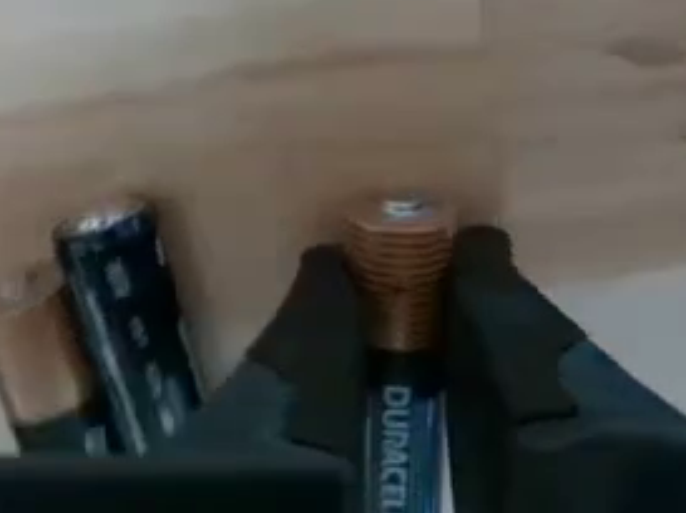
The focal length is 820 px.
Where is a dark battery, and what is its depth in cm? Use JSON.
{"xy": [106, 237], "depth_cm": 9.4}
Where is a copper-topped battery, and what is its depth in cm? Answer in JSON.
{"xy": [403, 225], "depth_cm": 9.1}
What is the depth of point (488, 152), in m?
0.100
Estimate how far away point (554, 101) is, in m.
0.098
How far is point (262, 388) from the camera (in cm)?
6.9
